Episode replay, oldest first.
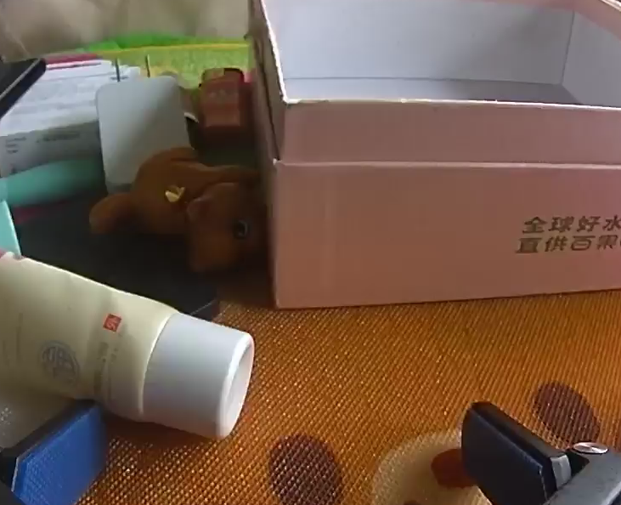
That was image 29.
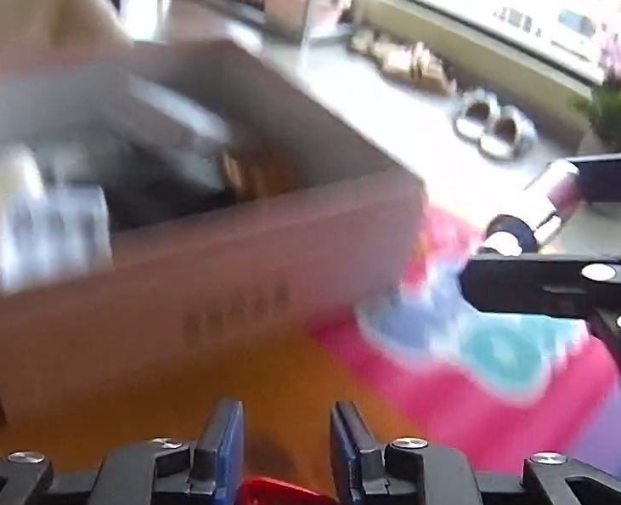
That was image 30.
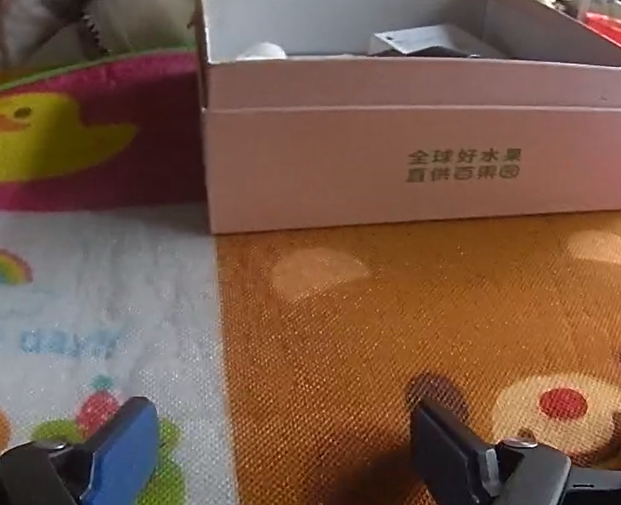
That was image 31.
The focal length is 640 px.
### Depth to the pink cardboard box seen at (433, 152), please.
Somewhere near 23.1 centimetres.

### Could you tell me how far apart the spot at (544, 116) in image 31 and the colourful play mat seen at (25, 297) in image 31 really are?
Straight line: 20.1 centimetres.

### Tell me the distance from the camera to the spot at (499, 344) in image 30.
Its depth is about 29.7 centimetres.

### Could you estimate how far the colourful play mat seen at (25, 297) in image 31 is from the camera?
Its depth is about 19.9 centimetres.

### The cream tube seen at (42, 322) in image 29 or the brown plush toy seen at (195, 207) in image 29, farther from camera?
the brown plush toy

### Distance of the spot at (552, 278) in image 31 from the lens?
22.2 centimetres.

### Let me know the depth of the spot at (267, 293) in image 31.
About 20.9 centimetres.

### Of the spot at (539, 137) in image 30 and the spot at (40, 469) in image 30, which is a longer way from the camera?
The spot at (539, 137) in image 30, I'd say.

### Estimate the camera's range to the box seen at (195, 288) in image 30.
It's roughly 22.8 centimetres from the lens.

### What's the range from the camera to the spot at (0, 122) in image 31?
About 32.0 centimetres.

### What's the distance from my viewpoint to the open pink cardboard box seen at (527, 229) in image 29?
The camera is 18.7 centimetres from the open pink cardboard box seen at (527, 229) in image 29.

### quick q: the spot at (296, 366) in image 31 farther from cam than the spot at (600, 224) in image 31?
No.

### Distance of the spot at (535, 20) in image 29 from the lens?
It's roughly 33.9 centimetres from the lens.

